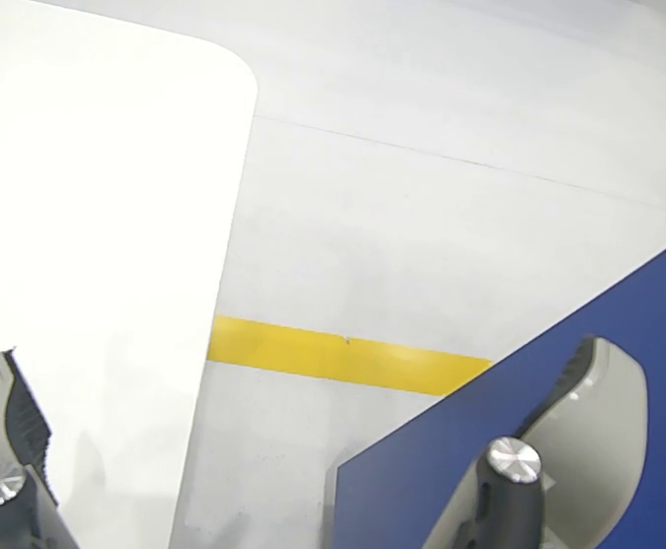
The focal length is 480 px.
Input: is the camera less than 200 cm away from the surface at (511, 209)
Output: yep
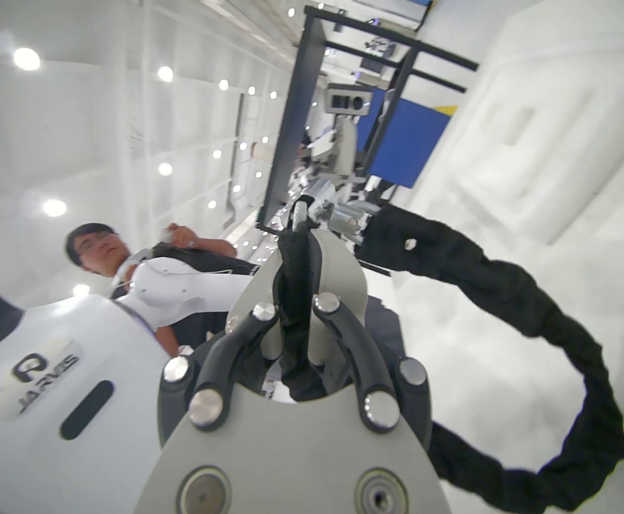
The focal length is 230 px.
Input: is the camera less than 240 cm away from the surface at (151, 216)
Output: nope
